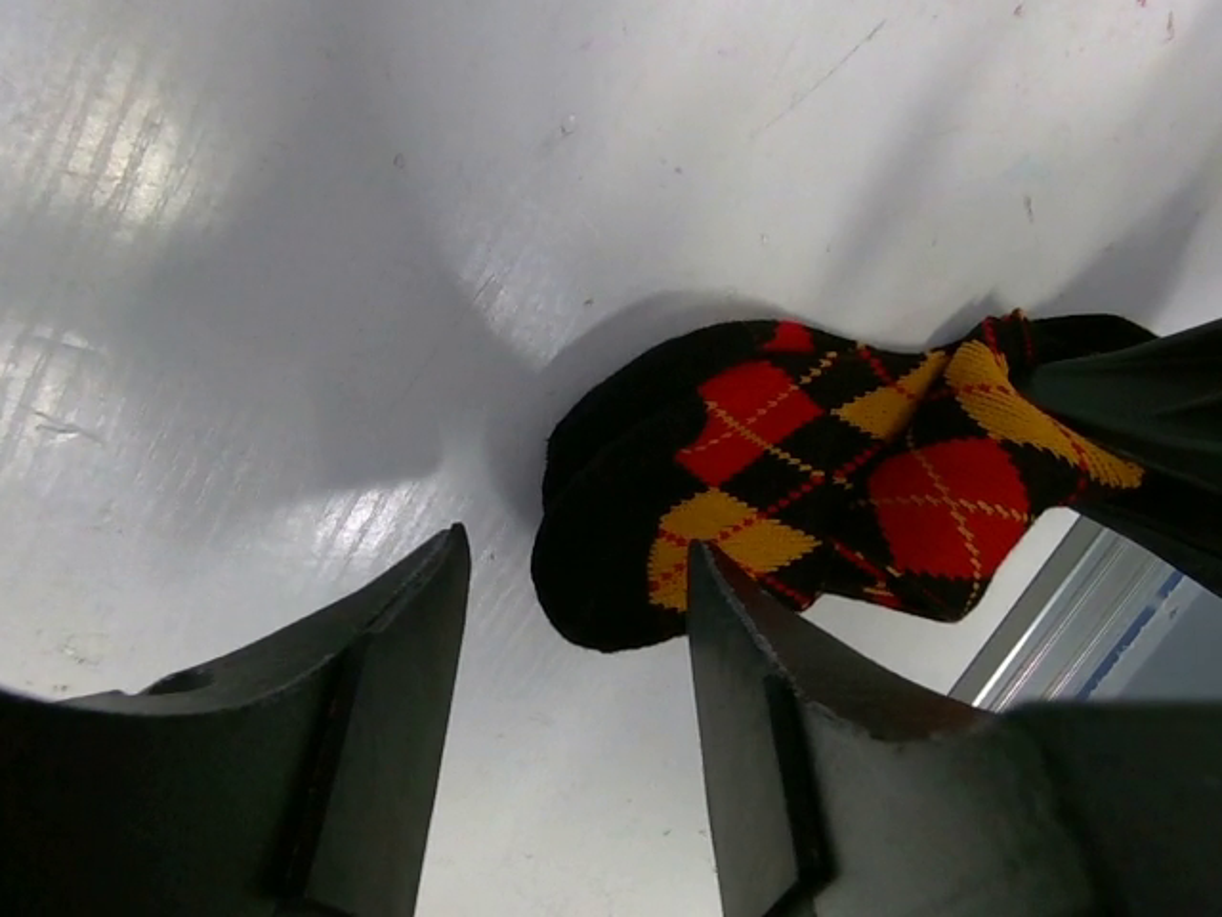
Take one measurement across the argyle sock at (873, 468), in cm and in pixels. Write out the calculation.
Actual size ≈ 13.4 cm
Edges: (545, 498), (1097, 448)
Size in the image = √((1097 − 545)² + (498 − 448)²) = 554 px
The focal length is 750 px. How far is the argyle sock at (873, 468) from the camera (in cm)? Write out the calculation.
Distance from the camera = focal length × actual size / size in the image = 750 × 13.4 / 554 = 18.1 cm
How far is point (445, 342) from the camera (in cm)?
15.8
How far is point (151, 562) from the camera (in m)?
0.152
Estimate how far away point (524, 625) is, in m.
0.195
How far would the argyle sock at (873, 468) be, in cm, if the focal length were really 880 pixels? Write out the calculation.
Distance from the camera = focal length × actual size / size in the image = 880 × 13.4 / 554 = 21.3 cm
